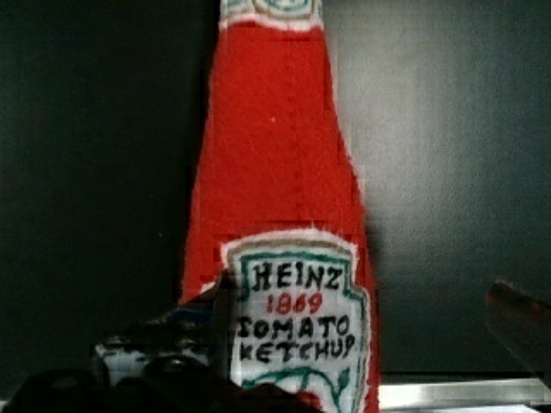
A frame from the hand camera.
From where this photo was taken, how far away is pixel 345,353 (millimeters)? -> 188
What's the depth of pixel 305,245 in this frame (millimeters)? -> 185
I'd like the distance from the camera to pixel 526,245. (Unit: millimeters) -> 236
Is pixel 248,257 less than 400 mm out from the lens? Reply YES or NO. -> YES
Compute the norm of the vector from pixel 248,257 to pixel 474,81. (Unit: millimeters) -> 128
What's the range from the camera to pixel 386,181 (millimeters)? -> 231
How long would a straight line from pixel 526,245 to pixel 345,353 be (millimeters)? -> 103
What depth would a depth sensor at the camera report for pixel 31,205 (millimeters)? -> 206
